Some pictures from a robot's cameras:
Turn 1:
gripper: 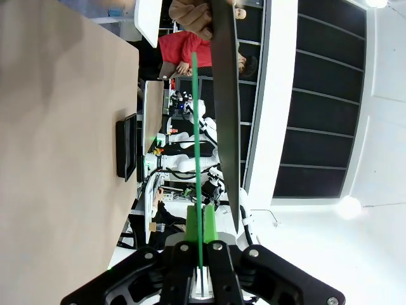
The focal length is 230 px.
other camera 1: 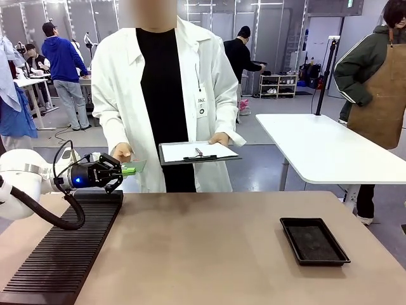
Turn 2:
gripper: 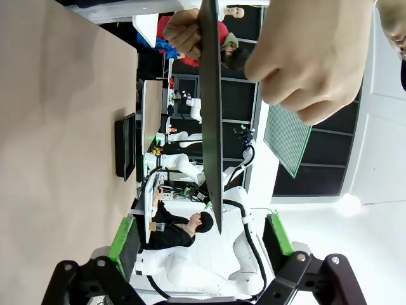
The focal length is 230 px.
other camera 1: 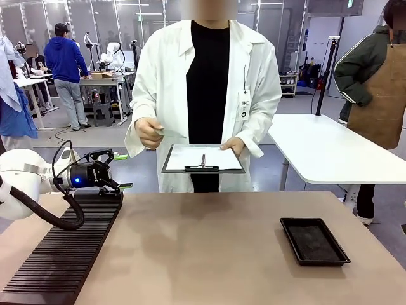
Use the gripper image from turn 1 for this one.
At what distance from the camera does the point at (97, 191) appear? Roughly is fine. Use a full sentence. In camera coordinates, the point at (97, 191) has a depth of 0.5 m.
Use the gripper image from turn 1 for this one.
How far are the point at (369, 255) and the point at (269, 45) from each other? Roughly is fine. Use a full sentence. The distance from the point at (369, 255) to the point at (269, 45) is 4.8 m.
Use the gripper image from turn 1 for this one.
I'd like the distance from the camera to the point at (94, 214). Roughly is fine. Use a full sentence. Seen from the camera, the point at (94, 214) lies at a depth of 0.5 m.
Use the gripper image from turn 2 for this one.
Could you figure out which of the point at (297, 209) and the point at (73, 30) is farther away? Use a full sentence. From the camera's viewpoint, the farther of the point at (297, 209) and the point at (73, 30) is the point at (297, 209).
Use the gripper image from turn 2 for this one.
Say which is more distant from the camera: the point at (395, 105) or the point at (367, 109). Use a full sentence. As for the point at (395, 105) and the point at (367, 109), the farther away is the point at (367, 109).
